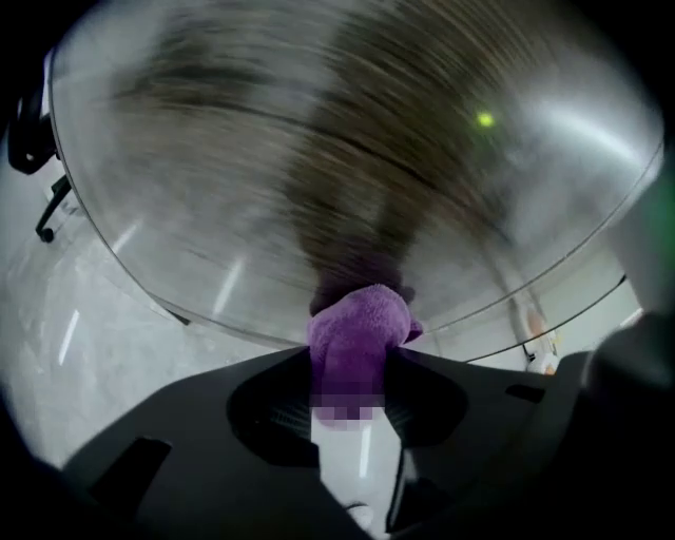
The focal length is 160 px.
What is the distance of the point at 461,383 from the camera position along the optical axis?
0.144 feet

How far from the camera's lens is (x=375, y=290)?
0.094m

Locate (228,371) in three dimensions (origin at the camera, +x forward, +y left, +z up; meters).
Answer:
(0.054, 0.049, -0.046)

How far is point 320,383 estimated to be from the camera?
0.080 m

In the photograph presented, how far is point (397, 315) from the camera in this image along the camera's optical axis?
0.291 ft

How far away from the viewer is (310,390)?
0.270ft

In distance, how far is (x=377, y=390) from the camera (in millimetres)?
75

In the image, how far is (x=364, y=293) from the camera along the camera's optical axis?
3.57 inches

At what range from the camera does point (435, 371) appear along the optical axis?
0.055m

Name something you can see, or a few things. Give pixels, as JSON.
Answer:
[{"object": "wood-grain cabinet door", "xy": [349, 169]}, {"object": "purple cloth", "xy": [355, 335]}]
